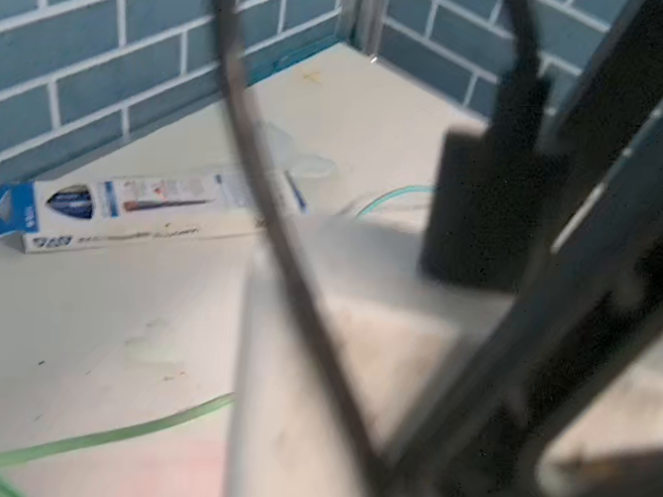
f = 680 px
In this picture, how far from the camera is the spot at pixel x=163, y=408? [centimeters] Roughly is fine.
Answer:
It's roughly 36 cm from the lens.
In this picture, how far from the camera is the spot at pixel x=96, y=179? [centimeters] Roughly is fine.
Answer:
It's roughly 46 cm from the lens.
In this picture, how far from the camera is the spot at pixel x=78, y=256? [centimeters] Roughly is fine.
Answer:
It's roughly 43 cm from the lens.
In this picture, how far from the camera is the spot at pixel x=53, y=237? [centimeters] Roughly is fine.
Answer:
It's roughly 43 cm from the lens.
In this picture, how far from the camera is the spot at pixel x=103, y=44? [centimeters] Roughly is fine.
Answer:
It's roughly 51 cm from the lens.
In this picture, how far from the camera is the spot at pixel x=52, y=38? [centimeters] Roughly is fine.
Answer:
It's roughly 47 cm from the lens.
